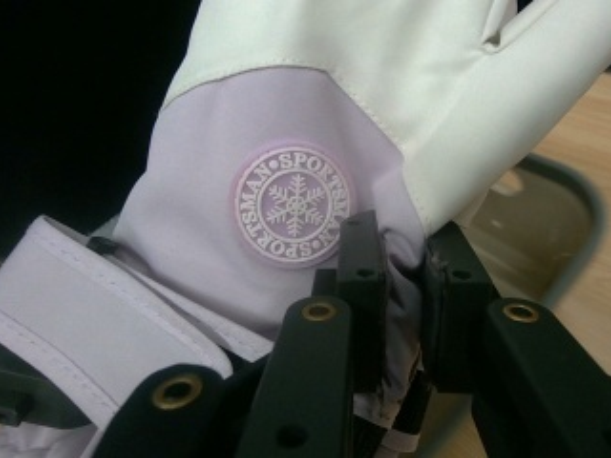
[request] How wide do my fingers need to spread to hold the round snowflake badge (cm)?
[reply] About 2.5 cm
